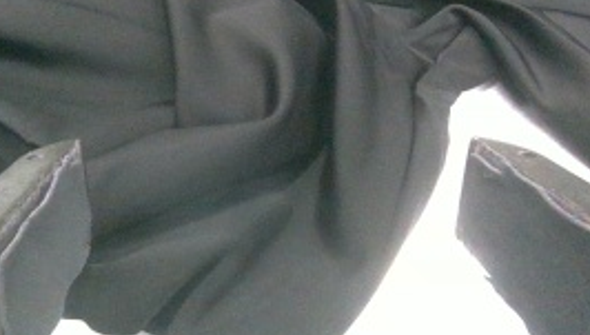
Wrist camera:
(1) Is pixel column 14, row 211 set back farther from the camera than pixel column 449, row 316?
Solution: no
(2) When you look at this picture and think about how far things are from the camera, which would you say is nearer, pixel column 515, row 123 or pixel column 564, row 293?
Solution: pixel column 564, row 293
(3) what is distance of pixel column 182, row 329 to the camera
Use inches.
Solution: 4.2 inches
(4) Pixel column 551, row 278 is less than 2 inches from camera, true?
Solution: no
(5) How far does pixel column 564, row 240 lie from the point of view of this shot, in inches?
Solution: 3.0 inches
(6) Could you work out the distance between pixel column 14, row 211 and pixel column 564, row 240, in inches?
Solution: 3.1 inches
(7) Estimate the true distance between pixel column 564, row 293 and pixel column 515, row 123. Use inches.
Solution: 5.1 inches
